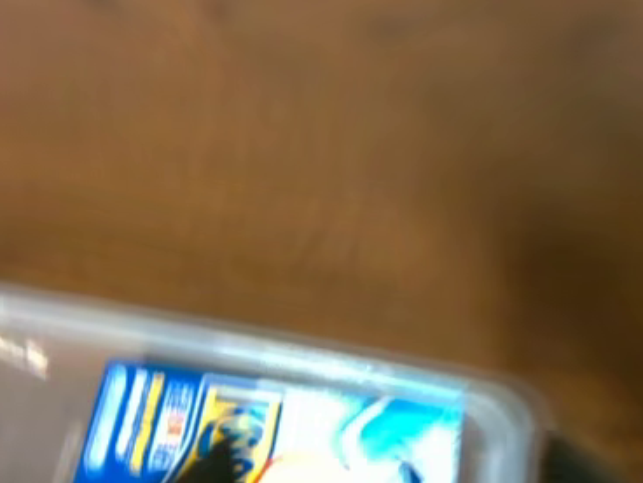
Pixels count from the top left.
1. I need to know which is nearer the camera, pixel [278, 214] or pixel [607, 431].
Pixel [607, 431].
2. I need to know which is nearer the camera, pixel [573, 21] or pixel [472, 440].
Pixel [472, 440].
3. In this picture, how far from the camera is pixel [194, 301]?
Around 31.6 centimetres.
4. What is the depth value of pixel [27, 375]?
Around 31.5 centimetres.
